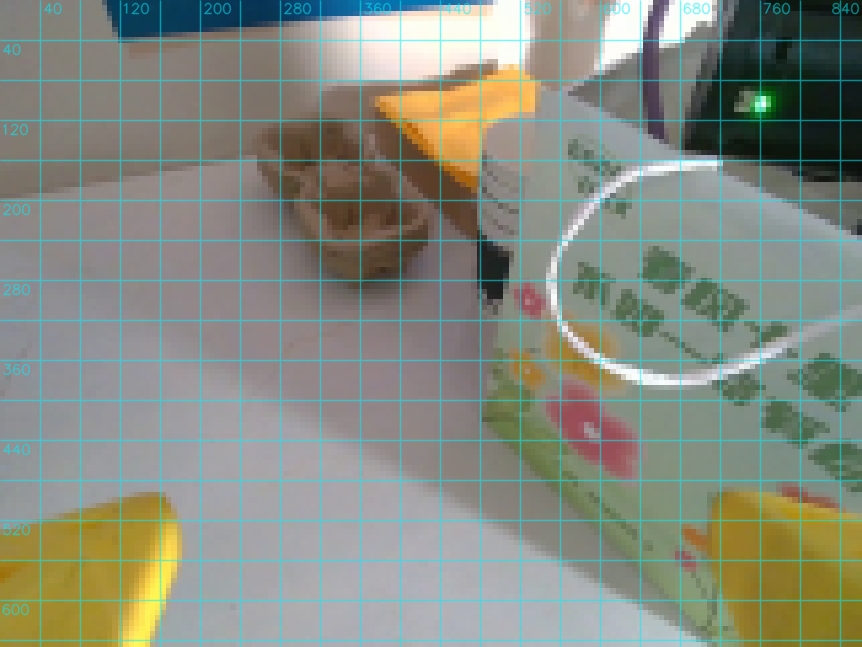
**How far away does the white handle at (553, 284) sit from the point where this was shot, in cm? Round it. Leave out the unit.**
26

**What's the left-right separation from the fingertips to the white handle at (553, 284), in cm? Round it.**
6 right

